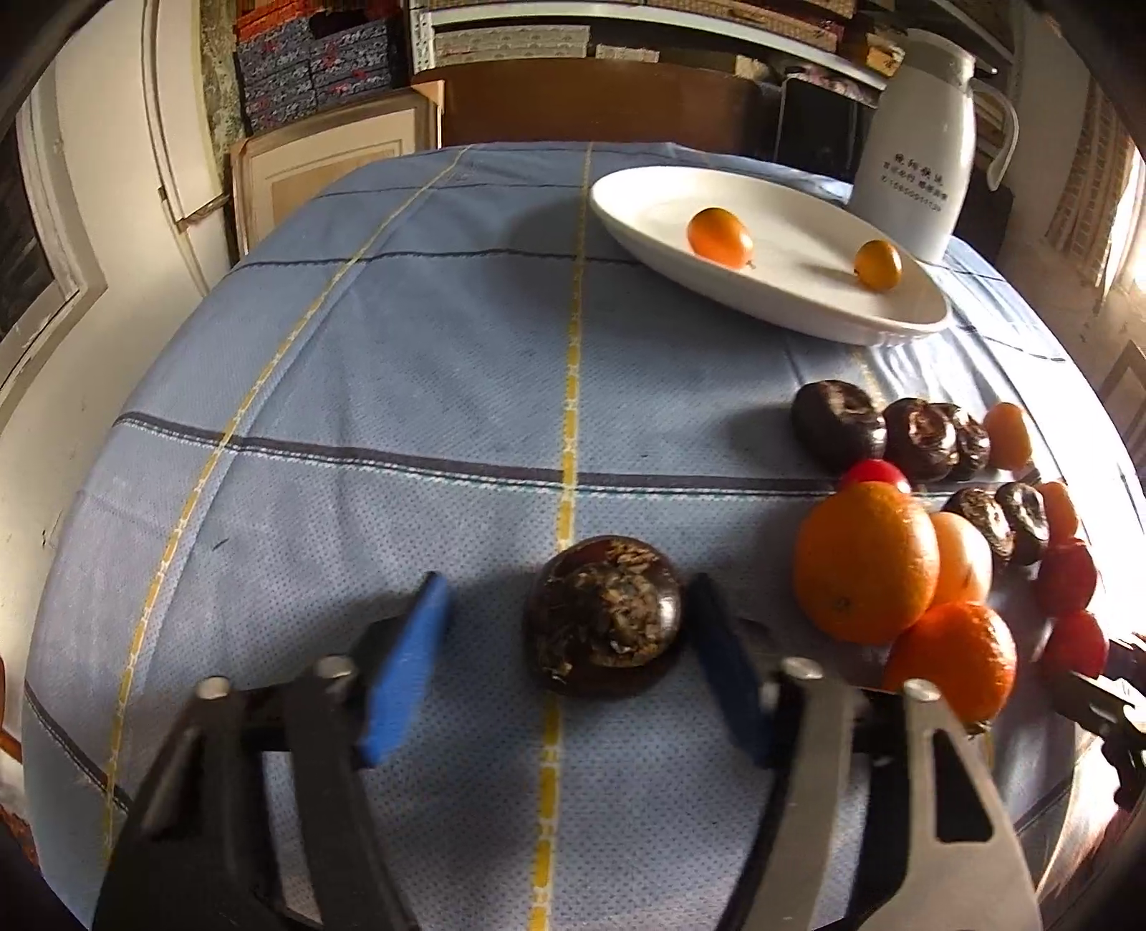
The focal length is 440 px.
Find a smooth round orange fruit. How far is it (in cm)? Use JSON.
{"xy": [865, 570], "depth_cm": 9.0}
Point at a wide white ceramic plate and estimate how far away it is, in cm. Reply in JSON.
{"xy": [801, 282], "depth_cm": 24.3}
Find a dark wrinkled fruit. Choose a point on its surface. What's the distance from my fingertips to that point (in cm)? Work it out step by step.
Where the fingertips would meet: at (566, 586), depth ≈ 13.1 cm
Dark wrinkled fruit: at (602, 612), depth ≈ 9.3 cm
Forward = object depth − fingertip depth = 9.3 − 13.1 = -3.8 cm
Right of the fingertips ≈ 0.8 cm
Down from the fingertips ≈ -0.4 cm
Total distance = √(forward² + right² + down²) = √((-3.8)² + 0.8² + (-0.4)²) = 3.9 cm
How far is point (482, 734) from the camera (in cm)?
10.0
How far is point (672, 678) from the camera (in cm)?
11.0
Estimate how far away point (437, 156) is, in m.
0.442
